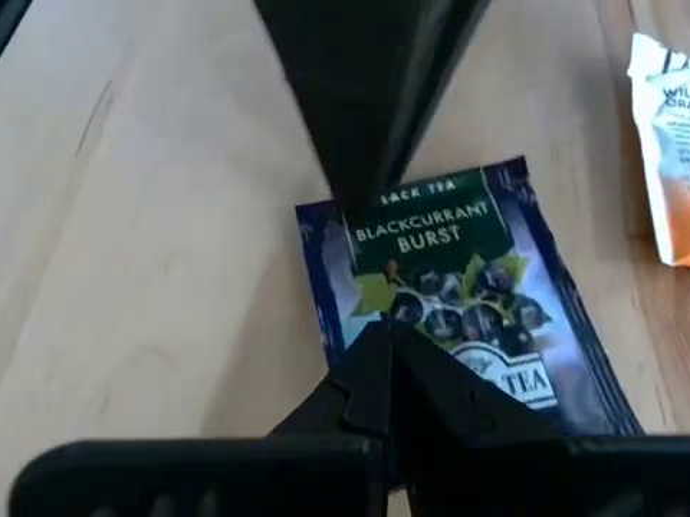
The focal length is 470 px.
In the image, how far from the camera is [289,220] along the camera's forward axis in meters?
0.125

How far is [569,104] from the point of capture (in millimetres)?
135

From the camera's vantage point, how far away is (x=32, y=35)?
6.41 inches

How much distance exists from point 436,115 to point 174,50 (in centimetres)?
8.9

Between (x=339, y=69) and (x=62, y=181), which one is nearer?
(x=339, y=69)

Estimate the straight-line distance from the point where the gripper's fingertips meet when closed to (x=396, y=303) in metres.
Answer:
0.009

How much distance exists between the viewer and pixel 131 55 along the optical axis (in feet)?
0.509

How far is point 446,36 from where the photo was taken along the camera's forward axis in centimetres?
10.4

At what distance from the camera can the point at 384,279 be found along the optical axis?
0.115 metres

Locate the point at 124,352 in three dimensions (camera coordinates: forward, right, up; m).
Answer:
(0.113, -0.053, -0.023)

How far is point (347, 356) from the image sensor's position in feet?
0.277

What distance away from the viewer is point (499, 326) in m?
0.109

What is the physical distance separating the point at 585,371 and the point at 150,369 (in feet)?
0.329

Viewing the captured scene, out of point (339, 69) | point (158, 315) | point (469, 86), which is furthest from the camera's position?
point (469, 86)

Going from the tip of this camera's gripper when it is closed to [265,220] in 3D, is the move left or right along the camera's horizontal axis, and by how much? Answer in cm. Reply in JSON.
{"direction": "left", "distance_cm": 3.3}

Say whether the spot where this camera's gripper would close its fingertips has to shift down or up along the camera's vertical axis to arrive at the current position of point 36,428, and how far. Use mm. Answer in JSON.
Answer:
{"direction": "down", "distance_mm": 20}

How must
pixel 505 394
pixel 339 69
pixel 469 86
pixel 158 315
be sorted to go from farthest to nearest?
pixel 469 86 > pixel 158 315 > pixel 339 69 > pixel 505 394

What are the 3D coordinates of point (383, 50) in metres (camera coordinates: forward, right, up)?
(0.086, 0.007, 0.038)

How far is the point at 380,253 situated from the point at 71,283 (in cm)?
8.0

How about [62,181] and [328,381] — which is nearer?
[328,381]

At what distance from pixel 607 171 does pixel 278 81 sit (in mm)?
100

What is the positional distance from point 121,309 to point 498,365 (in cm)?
9.2

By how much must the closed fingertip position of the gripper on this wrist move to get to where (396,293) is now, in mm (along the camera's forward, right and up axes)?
(5, 0, 11)

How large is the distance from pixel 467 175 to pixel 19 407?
0.409ft

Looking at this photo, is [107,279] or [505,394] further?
[107,279]

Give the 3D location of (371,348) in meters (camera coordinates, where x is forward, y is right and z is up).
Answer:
(0.089, 0.005, -0.017)

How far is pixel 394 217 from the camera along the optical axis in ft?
0.402
